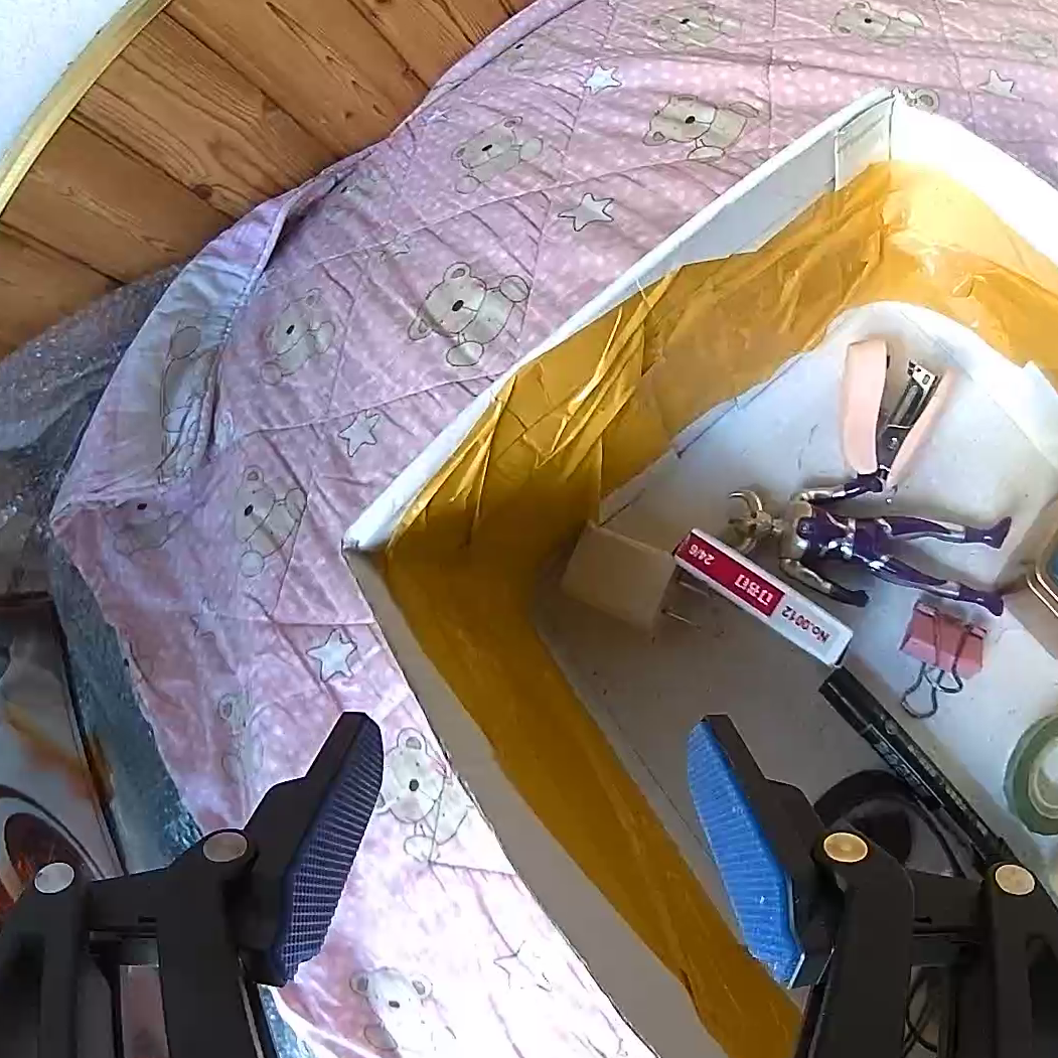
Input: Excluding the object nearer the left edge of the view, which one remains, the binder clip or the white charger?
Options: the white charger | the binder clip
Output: the binder clip
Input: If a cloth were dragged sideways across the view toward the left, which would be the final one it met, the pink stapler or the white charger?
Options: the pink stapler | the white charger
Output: the white charger
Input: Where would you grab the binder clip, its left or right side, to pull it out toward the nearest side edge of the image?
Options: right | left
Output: right
